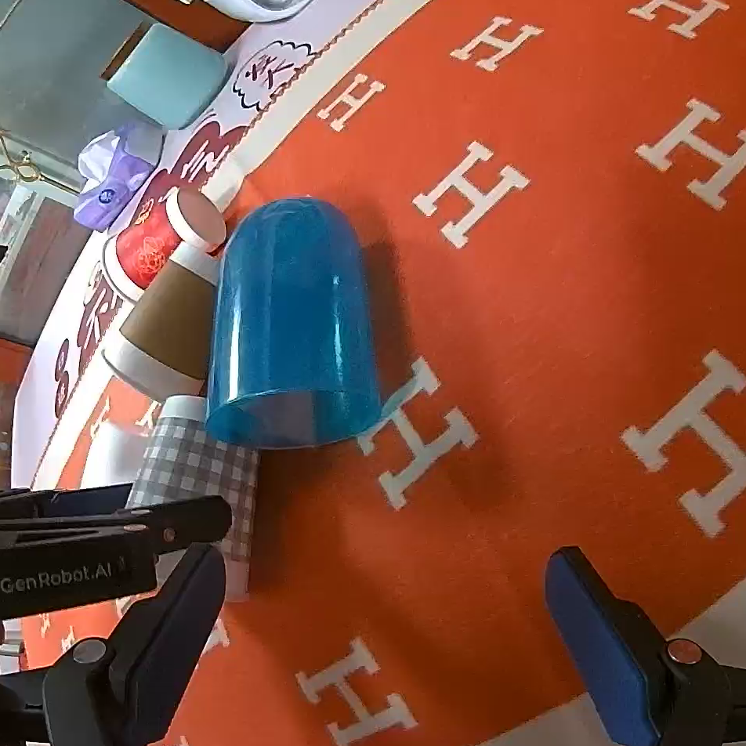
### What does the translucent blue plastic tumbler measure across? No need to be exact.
About 7 centimeters

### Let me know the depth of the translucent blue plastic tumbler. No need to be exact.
About 18 centimeters

